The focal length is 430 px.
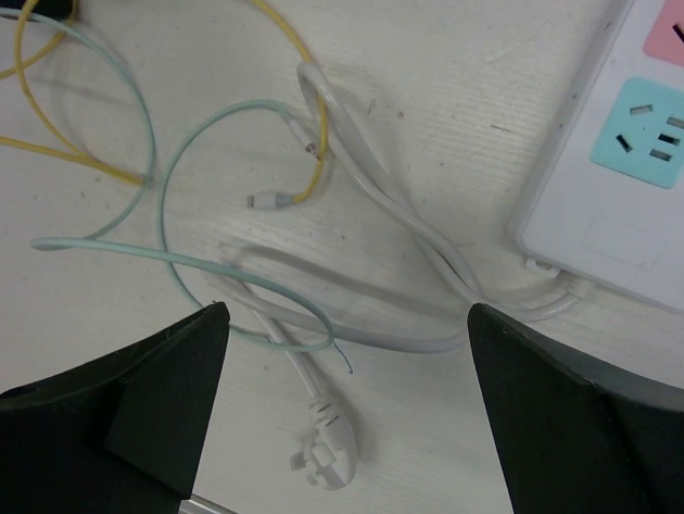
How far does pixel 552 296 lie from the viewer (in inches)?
8.18

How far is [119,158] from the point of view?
253 millimetres

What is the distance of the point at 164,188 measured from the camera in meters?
0.249

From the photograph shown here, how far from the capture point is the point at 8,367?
305 mm

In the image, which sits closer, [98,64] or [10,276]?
[98,64]

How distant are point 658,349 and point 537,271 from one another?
6.9 cm

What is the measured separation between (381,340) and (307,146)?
0.357 feet

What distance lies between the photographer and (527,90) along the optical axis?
19.5cm

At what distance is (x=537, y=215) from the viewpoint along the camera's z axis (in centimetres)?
17.6

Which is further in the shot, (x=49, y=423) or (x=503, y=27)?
(x=503, y=27)

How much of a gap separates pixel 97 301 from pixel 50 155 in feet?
0.309

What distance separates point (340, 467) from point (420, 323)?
0.289 ft

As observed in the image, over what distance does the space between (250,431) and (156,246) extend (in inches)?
5.01

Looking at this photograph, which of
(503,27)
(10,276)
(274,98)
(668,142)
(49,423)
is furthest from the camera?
(10,276)

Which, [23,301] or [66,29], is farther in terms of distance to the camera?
[23,301]

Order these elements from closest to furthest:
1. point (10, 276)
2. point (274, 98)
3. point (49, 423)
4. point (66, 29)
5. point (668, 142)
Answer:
point (49, 423), point (668, 142), point (274, 98), point (66, 29), point (10, 276)

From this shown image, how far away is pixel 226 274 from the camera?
0.247m

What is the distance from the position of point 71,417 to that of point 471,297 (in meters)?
0.184

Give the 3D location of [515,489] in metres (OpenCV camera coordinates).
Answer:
(0.044, 0.060, 0.107)

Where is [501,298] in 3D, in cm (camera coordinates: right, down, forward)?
(8.1, 2.1, 21.4)

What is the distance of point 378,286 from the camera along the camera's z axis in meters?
0.228

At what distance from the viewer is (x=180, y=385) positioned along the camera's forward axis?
0.108 metres

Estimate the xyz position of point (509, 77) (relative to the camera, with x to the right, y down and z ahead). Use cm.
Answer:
(7.8, -8.3, 19.6)
